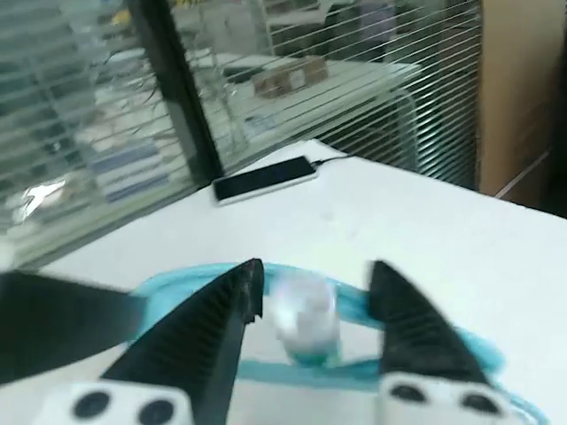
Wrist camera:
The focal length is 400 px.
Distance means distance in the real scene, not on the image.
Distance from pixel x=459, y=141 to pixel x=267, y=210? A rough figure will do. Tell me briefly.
Straight line: 0.79 m.
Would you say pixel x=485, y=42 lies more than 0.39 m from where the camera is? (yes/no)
yes
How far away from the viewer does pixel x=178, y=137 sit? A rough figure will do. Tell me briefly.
Looks like 0.67 m.
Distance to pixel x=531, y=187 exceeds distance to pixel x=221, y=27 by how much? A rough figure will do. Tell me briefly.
Approximately 0.78 m.
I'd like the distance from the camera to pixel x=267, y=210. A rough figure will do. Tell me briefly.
Close to 0.53 m.
